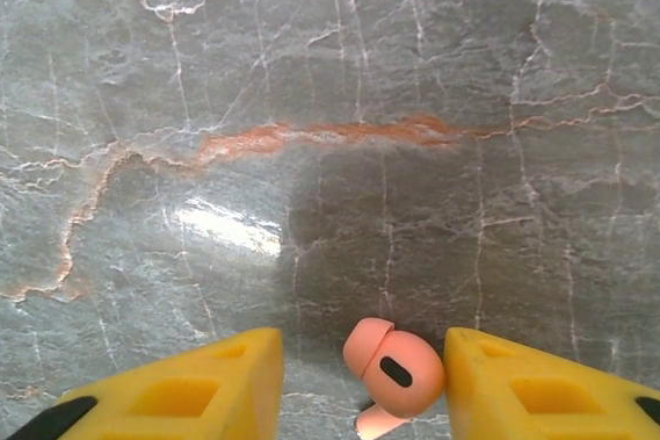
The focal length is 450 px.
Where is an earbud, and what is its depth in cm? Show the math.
Position in the image: (399, 367)
Edge pixels: (386, 321), (403, 421)
Size in pixels = sqrt((403 - 386)^2 + (421 - 321)^2) = 101 px
Physical size ≈ 2.0 cm
Depth = focal length * physical size / size in pixels = 450 * 2.0 / 101 = 8.9 cm
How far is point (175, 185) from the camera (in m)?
0.101
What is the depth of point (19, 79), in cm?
10.3
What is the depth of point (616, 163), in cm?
8.1
